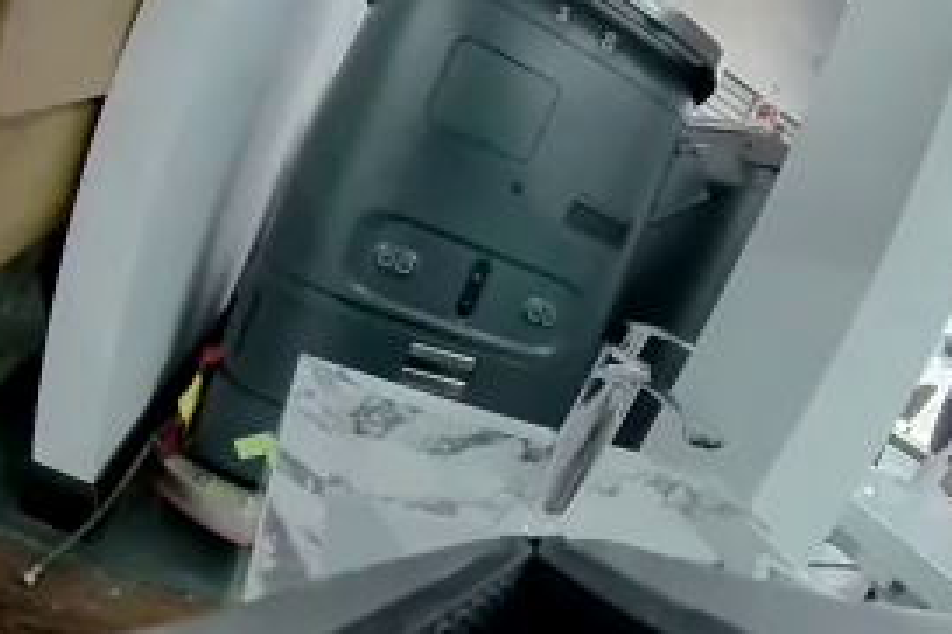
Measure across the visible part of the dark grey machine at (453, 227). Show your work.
Real size ≈ 51.4 cm
Endpoints: (300, 162), (616, 296)
Size in pixels = sqrt((616 - 300)^2 + (296 - 162)^2) = 343 px
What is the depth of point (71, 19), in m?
0.367
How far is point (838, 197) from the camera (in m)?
0.643
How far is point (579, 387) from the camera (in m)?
0.867
